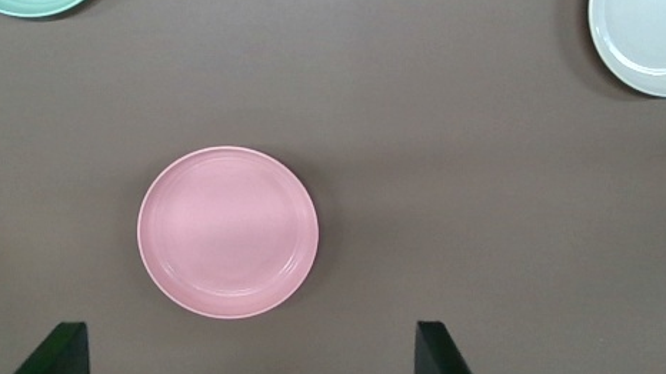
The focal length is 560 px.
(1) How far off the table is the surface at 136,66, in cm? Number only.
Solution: 0.0
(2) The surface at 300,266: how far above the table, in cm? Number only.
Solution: 2.0
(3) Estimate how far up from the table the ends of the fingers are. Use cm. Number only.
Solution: 45.0
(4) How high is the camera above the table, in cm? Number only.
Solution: 60.3
